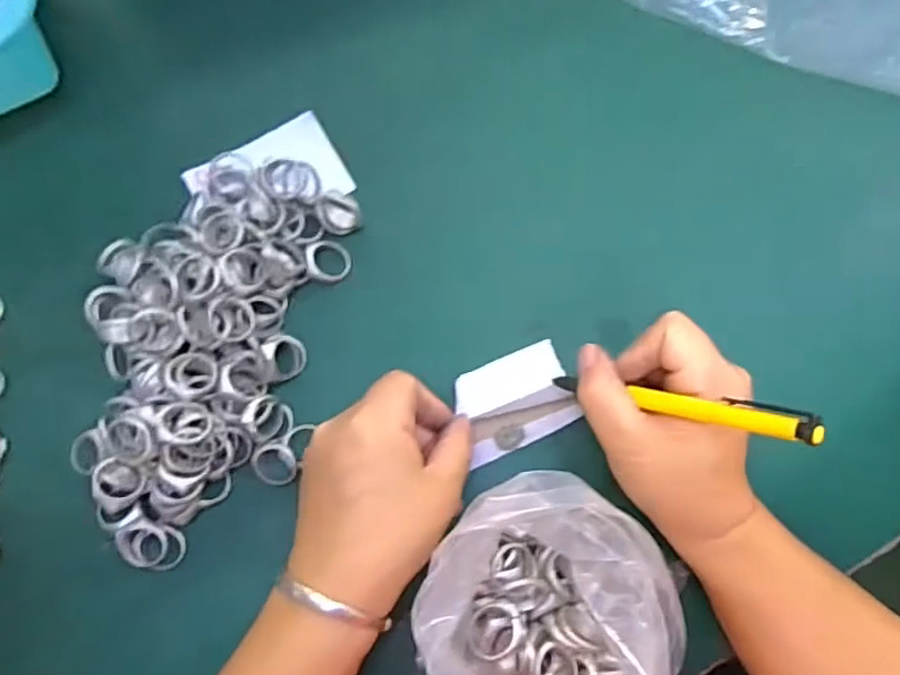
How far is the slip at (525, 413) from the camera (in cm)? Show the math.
Edge pixels: (456, 413), (562, 366)
True size ~ 6.2 cm
Size in pixels = sqrt((562 - 456)**2 + (413 - 366)**2) = 116 px
Focal length ~ 640 px
Depth = focal length * true size / size in pixels = 640 * 6.2 / 116 = 34.2 cm
